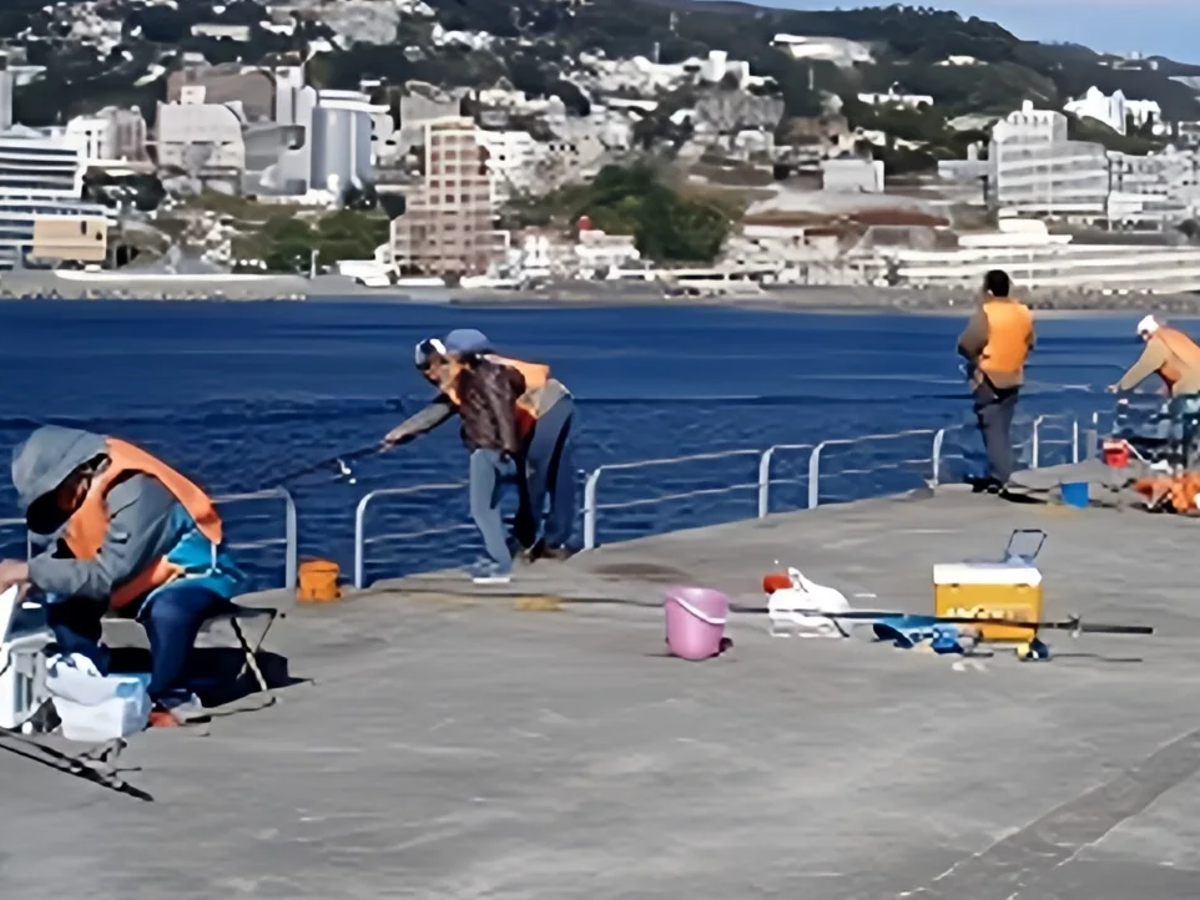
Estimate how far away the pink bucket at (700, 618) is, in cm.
1017.2
